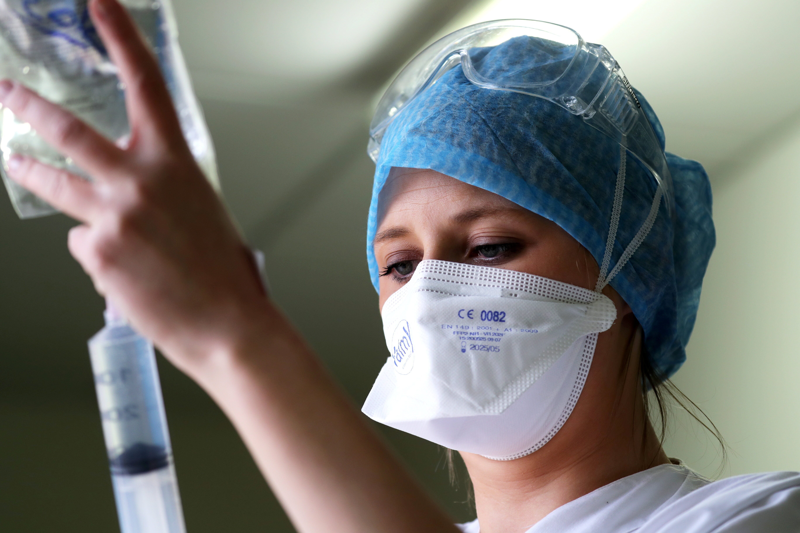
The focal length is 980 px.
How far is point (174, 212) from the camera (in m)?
0.360
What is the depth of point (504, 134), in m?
0.616
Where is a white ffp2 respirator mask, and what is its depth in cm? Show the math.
Position in the image: (485, 358)
Edges: (374, 384), (610, 327)
Size in pixels = √((610 - 374)² + (384 - 327)²) = 243 px
Actual size ≈ 14.6 cm
Depth = focal length · actual size / size in pixels = 980 · 14.6 / 243 = 58.9 cm
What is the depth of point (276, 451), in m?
0.359
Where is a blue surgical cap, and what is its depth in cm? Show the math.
Position in the image: (563, 185)
Edges: (424, 92), (700, 279)
Size in pixels = √((700 - 424)² + (279 - 92)²) = 333 px
Actual size ≈ 21.5 cm
Depth = focal length · actual size / size in pixels = 980 · 21.5 / 333 = 63.3 cm
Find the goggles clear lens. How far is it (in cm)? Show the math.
Position in the image: (550, 81)
Edges: (413, 60), (641, 108)
Size in pixels = √((641 - 413)² + (108 - 60)²) = 233 px
Actual size ≈ 15.8 cm
Depth = focal length · actual size / size in pixels = 980 · 15.8 / 233 = 66.5 cm
